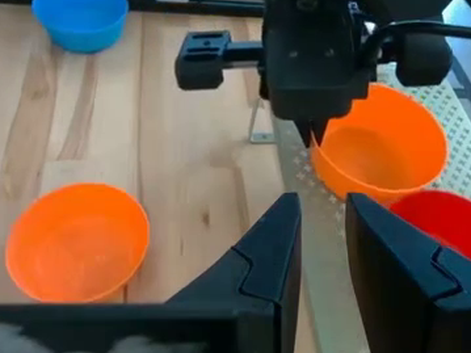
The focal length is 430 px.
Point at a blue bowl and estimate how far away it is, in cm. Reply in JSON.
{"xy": [79, 7], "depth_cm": 62.5}
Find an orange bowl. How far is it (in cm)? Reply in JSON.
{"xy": [76, 246], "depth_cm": 42.3}
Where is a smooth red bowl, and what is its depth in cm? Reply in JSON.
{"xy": [441, 213], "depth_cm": 33.9}
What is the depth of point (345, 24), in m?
0.26
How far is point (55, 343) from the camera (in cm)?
3.4
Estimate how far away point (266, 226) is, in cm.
8.5
